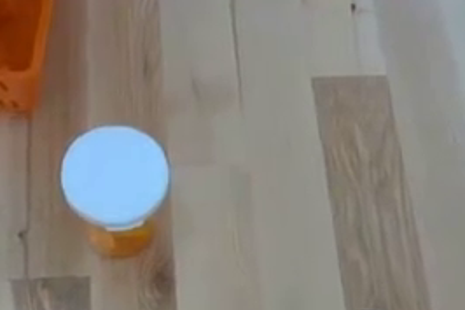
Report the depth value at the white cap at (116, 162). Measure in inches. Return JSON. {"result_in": 9.5}
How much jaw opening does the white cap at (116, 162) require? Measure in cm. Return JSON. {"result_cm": 4.5}
